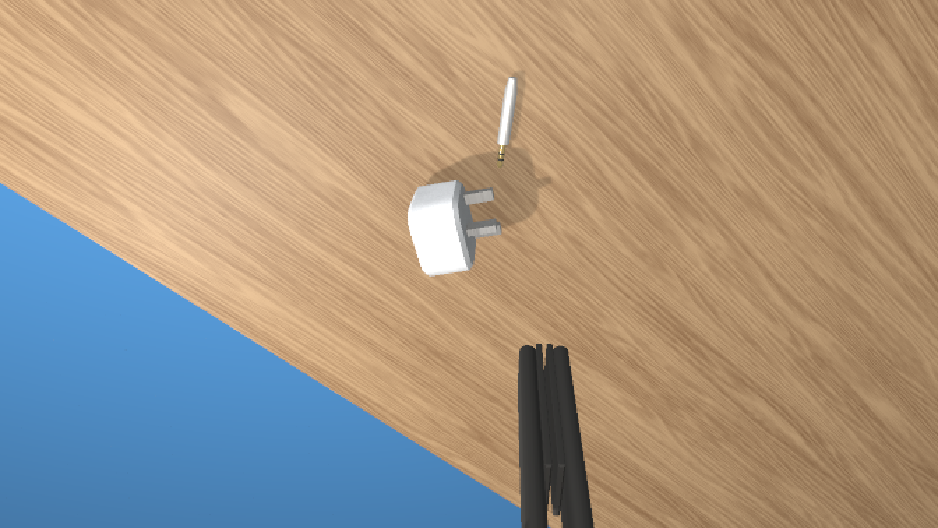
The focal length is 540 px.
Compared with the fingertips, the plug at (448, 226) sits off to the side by 3.7 cm to the left.
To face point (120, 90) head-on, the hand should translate 21.4 cm to the left and 0.6 cm up.
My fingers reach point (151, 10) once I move 18.5 cm to the left, 4.6 cm up and 20.0 cm forward.
